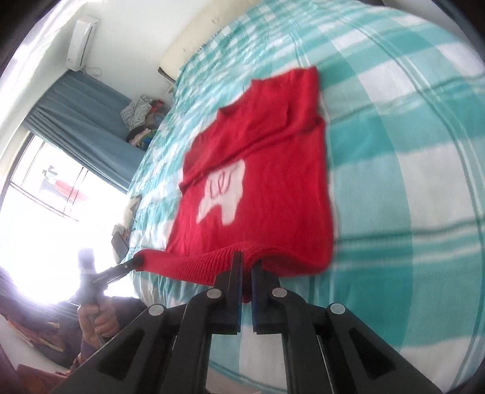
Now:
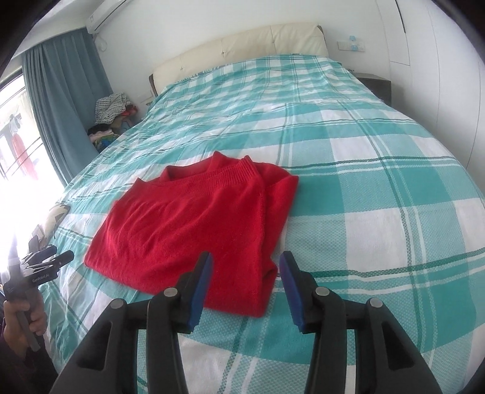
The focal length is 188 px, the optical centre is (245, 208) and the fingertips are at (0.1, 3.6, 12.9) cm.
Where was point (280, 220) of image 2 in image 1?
[314, 92]
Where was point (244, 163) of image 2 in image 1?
[277, 77]
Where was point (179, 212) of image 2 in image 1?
[245, 127]
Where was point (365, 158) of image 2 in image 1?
[359, 41]
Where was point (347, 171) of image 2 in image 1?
[350, 54]
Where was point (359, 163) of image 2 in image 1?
[356, 46]
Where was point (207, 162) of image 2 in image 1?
[249, 90]
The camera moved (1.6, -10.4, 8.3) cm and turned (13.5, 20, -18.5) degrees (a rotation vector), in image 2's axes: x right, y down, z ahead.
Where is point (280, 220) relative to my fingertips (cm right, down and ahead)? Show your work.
Match in image 1: (314, 92)
Lens distortion: too large to triangulate
Estimated depth ≈ 21.6 cm
Right of the camera = (x - centre x) · depth / focal length = (280 - 245) · 21.6 / 188 = 4.0 cm
Down from the camera = (y - centre y) · depth / focal length = (220 - 208) · 21.6 / 188 = 1.4 cm
From the fingertips = (right, down, depth) - fingertips = (4.0, 1.4, 21.6) - (0.1, 3.6, 12.9) = (3.9, -2.2, 8.7) cm
Between the fingers? no
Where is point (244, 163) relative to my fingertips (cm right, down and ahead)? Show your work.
Match in image 1: (277, 77)
Lens distortion: too large to triangulate
Estimated depth ≈ 30.6 cm
Right of the camera ≈ -0.1 cm
Down from the camera ≈ -7.5 cm
From the fingertips = (right, down, depth) - fingertips = (-0.1, -7.5, 30.6) - (0.1, 3.6, 12.9) = (-0.2, -11.1, 17.7) cm
Between the fingers? no
